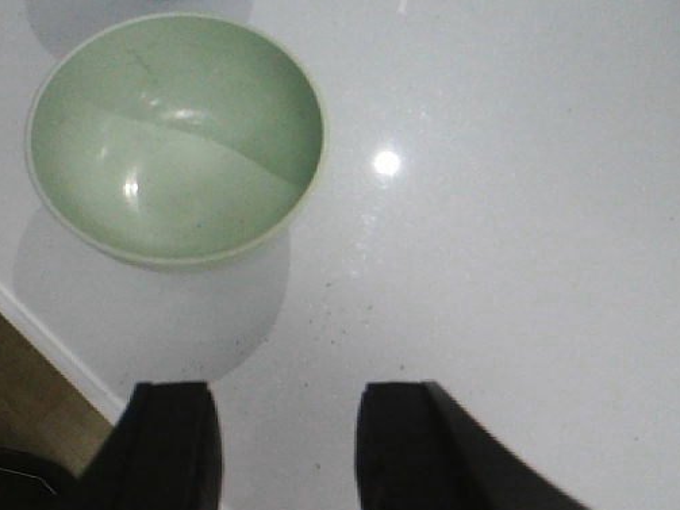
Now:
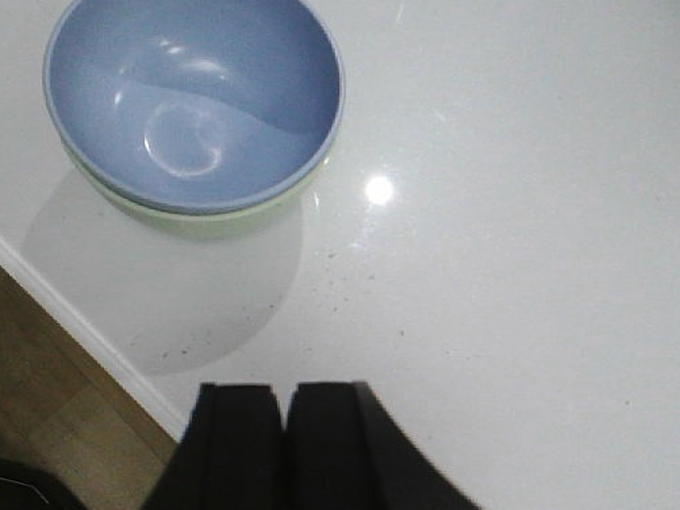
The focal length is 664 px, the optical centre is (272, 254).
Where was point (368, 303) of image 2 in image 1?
[365, 336]
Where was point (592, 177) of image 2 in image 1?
[600, 196]
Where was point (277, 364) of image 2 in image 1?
[274, 399]
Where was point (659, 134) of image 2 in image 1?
[670, 148]
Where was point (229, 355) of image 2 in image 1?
[221, 393]
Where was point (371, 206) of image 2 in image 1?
[368, 231]
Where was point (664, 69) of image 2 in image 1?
[677, 76]
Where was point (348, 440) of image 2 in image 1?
on the gripper
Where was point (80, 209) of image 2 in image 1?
[67, 239]
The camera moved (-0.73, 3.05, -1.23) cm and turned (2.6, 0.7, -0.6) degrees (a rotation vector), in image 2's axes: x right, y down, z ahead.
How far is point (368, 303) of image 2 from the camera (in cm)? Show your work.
Match in image 1: (365, 336)
Lens distortion: small
Corrected for the turn = (365, 336) rotated by (-2.6, -0.7, 0.6) degrees = (356, 368)
Shift in y = 368 − 303 = 65 px
Pixels from centre = 368 − 254 = 114 px
Depth = (focal length × move down − pixels from centre × move ahead) / shift = (664 × 3.05 − 114 × (-1.23)) / 65 = (2025.2 − (-140.22)) / 65 = 2165.42 / 65 = 33.3 cm
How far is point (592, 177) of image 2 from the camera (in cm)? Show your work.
Match in image 1: (600, 196)
Lens distortion: small
Corrected for the turn = (600, 196) rotated by (-2.6, -0.7, 0.6) degrees = (589, 230)
Shift in y = 230 − 177 = 53 px
Pixels from centre = 230 − 254 = -24 px
Depth = (focal length × move down − pixels from centre × move ahead) / shift = (664 × 3.05 − (-24) × (-1.23)) / 53 = (2025.2 − 29.52) / 53 = 1995.68 / 53 = 37.7 cm
